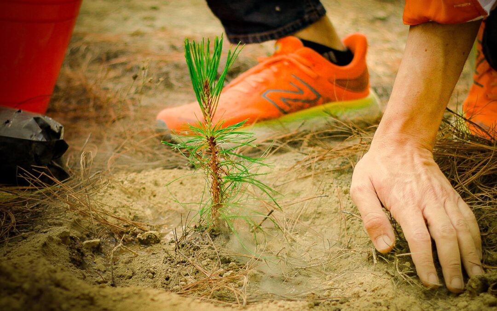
The overall length of the orange running shoe at pixel column 288, row 93 works out to 27 cm.
The longest visible dimension of the shoe sole at pixel column 308, row 119 is 27 cm.
A gripper closing on the orange running shoe at pixel column 288, row 93 needs an opening of about 11 cm.
